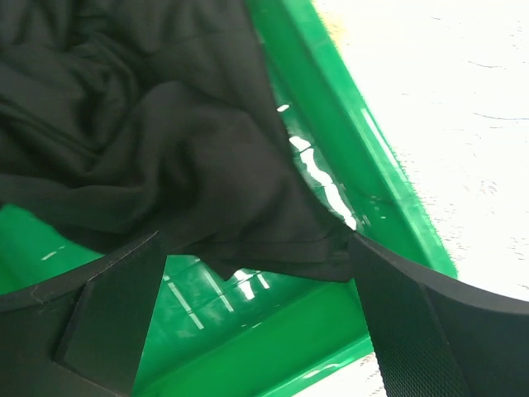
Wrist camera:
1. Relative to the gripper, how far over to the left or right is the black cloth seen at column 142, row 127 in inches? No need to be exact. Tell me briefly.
2in to the left or so.
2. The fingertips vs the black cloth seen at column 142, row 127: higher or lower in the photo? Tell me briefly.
In the photo, the fingertips appear lower than the black cloth seen at column 142, row 127.
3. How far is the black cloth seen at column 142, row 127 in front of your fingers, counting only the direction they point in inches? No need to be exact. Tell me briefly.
About 2in along the axis.
